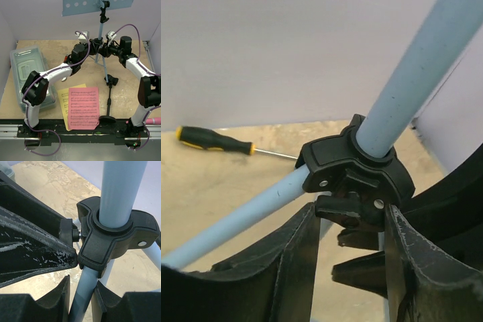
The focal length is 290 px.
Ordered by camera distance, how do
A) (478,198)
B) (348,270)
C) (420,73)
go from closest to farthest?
1. (420,73)
2. (478,198)
3. (348,270)

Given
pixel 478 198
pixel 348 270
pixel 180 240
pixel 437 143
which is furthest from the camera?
pixel 437 143

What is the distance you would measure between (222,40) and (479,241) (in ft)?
1.221

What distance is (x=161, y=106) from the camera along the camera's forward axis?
0.420m

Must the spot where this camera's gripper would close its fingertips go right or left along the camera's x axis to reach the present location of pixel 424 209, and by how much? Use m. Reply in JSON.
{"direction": "right", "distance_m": 0.042}

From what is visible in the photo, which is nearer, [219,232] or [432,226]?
[432,226]

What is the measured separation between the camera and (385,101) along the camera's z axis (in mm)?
124

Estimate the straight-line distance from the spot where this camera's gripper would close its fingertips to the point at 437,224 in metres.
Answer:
0.052

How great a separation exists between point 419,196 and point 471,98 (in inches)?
20.74

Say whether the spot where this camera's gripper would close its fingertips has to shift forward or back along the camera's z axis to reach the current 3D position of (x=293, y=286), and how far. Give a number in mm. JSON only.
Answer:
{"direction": "back", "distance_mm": 57}

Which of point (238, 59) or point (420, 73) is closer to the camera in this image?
point (420, 73)

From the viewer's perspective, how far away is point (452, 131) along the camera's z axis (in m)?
0.645

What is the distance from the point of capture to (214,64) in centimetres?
40.2

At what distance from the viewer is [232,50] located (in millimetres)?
396

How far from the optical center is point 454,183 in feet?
0.494

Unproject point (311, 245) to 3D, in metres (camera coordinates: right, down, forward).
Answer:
(-0.004, 0.034, 0.119)

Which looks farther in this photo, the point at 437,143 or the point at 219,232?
the point at 437,143

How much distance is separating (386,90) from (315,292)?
0.315m

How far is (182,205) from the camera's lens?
38.8cm

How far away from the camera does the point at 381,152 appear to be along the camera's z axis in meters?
0.140

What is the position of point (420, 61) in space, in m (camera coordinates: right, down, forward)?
(0.038, -0.038, 0.106)

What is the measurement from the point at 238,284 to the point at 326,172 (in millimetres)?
89

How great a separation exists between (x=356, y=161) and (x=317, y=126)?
1.415ft

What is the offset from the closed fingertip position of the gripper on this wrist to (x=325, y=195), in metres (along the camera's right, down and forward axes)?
(-0.014, -0.009, -0.008)

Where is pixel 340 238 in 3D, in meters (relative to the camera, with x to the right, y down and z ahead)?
(0.013, 0.053, 0.197)

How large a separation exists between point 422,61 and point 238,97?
39.0 centimetres

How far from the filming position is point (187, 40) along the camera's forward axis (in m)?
0.365
